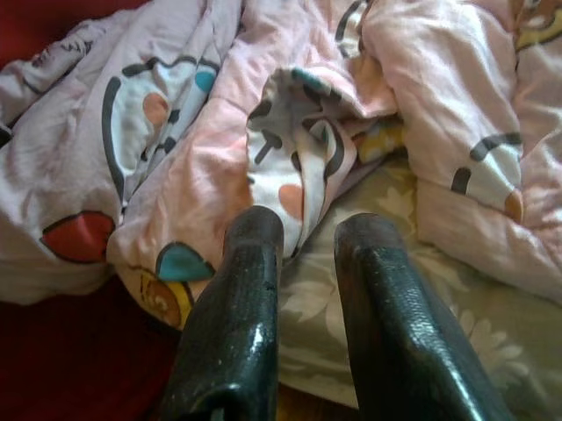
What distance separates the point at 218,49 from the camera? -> about 417 millimetres
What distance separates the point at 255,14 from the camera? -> about 448 millimetres
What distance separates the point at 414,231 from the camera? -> about 291 millimetres
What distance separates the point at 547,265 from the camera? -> about 243 millimetres
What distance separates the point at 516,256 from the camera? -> about 249 millimetres
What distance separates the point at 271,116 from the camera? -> about 284 millimetres
